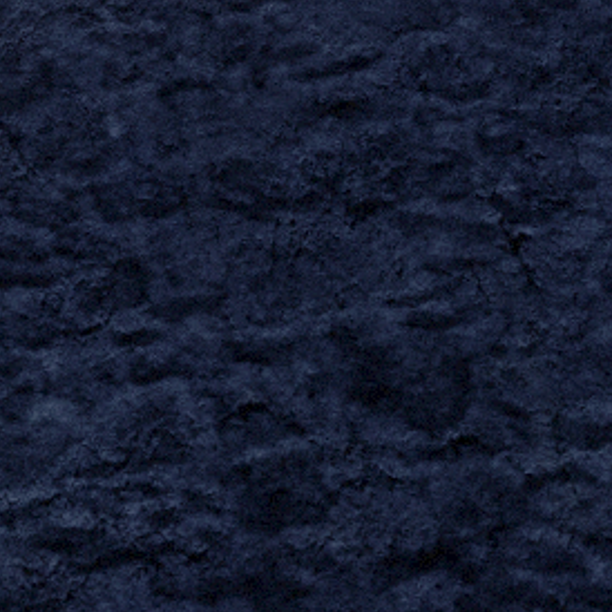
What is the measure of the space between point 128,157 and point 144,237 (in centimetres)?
30

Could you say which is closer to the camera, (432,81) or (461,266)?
(461,266)

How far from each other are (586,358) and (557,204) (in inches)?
19.7

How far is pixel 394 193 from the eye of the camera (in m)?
2.44

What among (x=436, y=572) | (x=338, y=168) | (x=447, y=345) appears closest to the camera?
(x=436, y=572)

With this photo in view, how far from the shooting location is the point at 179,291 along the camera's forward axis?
2247 millimetres

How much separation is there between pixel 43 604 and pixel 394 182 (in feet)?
5.59

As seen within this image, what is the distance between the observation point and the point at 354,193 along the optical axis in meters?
2.43

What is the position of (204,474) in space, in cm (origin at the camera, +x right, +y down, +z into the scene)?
(-31, 50, 208)

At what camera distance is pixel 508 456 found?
2220 millimetres

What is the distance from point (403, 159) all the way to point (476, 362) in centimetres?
70

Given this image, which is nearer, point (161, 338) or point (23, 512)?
point (23, 512)

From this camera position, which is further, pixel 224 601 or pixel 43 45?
pixel 43 45

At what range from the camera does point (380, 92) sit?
2559 millimetres

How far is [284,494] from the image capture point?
6.88 ft

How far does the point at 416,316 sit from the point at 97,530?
1.17 meters

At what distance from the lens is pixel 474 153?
8.27 ft

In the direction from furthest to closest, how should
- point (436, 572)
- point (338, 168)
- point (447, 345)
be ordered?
point (338, 168) → point (447, 345) → point (436, 572)

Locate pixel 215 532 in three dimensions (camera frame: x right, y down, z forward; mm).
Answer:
(-267, 663, 2036)

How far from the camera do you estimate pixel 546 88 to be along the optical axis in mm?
2629

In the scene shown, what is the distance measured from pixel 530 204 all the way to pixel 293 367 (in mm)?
918

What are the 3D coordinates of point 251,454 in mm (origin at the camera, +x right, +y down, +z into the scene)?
(-171, 445, 2115)

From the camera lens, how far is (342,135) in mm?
2490
